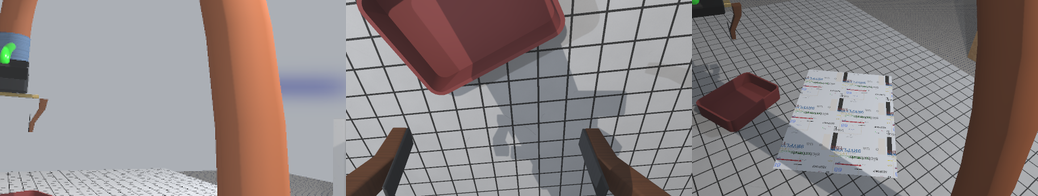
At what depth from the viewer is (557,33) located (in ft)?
0.69

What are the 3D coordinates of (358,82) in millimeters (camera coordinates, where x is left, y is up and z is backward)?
(160, 16, -252)

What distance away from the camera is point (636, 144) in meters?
0.33

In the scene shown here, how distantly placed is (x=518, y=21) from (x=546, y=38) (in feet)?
0.11

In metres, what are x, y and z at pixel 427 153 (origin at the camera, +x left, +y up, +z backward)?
(0.113, -0.069, -0.316)

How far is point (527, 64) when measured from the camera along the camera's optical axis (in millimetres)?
258

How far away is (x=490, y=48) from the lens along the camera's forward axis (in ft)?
0.79

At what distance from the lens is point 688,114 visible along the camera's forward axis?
0.31 m

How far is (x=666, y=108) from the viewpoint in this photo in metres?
0.30

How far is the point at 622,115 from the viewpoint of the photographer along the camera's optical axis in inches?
12.01

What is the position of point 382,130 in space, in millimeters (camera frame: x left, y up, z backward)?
(157, -38, -290)

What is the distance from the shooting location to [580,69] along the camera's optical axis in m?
0.27

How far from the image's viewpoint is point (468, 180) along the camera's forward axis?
0.35 meters

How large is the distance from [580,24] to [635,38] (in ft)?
0.18
